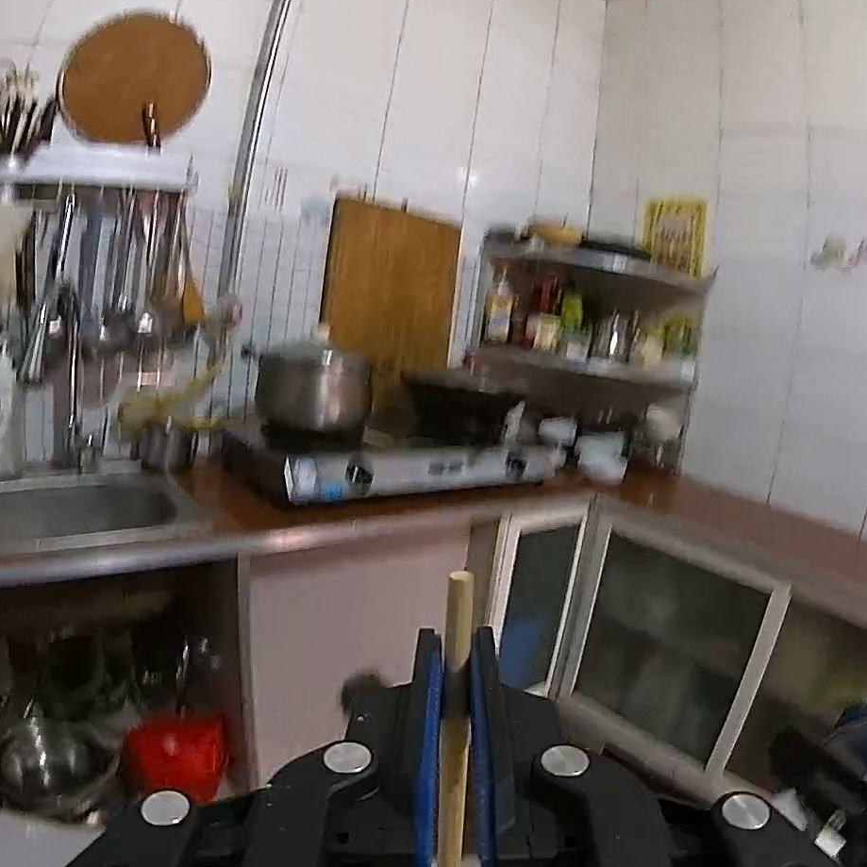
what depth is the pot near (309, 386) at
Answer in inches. Approximately 42.8in.
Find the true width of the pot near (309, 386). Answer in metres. About 0.233m, judging by the image.
